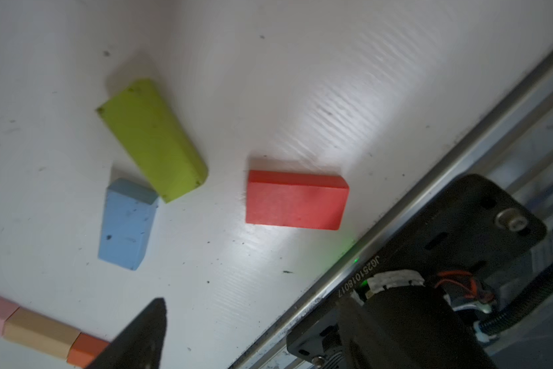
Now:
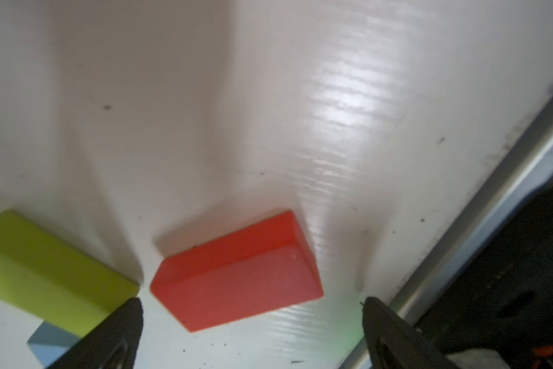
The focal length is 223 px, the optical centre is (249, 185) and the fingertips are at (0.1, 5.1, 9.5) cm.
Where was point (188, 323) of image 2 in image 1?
[249, 215]
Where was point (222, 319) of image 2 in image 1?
[272, 221]
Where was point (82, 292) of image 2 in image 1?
[186, 159]
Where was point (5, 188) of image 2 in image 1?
[158, 62]
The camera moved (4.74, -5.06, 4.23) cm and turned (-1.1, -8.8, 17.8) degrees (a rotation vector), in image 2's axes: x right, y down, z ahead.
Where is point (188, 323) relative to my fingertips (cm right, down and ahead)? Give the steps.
In image 1: (249, 215)
Lens distortion: small
Without the rotation = (249, 215) rotated by (1.1, 8.8, -17.8) degrees = (292, 204)
Shift in y = 204 - 323 = -119 px
Pixels from centre = 204 - 185 = 19 px
Depth = (focal length × move down - pixels from centre × move ahead) / shift = (223 × (-5.06) - 19 × 4.23) / (-119) = (-1128.38 - 80.37) / (-119) = -1208.75 / (-119) = 10.2 cm
Right of the camera ≈ -2.8 cm
Down from the camera ≈ 5.9 cm
From the fingertips = (right, down, depth) - fingertips = (-2.8, 5.9, 10.2) - (0.1, 5.1, 9.5) = (-2.9, 0.8, 0.7) cm
If I closed now, would that point be between the fingertips? maybe
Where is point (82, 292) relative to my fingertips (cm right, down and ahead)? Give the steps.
In image 1: (186, 159)
Lens distortion: small
Without the rotation = (186, 159) rotated by (1.1, 8.8, -17.8) degrees = (216, 170)
Shift in x = 216 - 82 = 134 px
Pixels from centre = 216 - 249 = -33 px
Depth = (focal length × move right - pixels from centre × move ahead) / shift = (223 × 4.74 - (-33) × 4.23) / 134 = (1057.02 - (-139.59)) / 134 = 1196.61 / 134 = 8.9 cm
Right of the camera ≈ -6.8 cm
Down from the camera ≈ 4.0 cm
From the fingertips = (right, down, depth) - fingertips = (-6.8, 4.0, 8.9) - (0.1, 5.1, 9.5) = (-6.9, -1.1, -0.6) cm
If I closed now, would that point be between the fingertips? no
